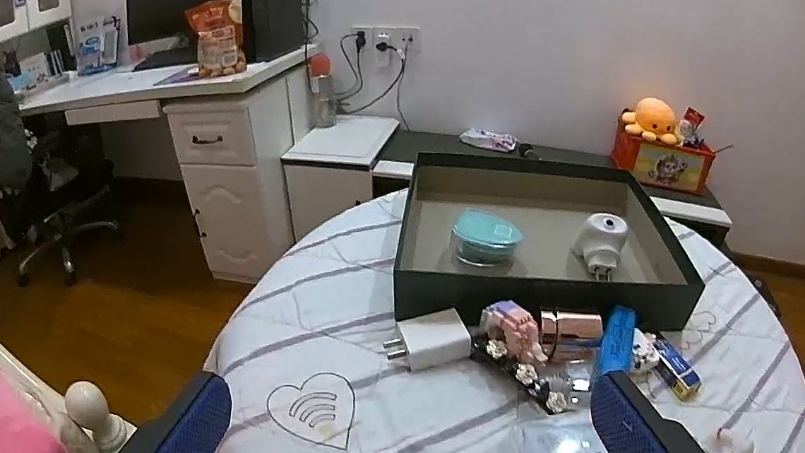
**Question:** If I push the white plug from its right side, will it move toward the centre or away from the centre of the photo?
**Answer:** toward the centre

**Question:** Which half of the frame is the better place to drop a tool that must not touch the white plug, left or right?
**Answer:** left

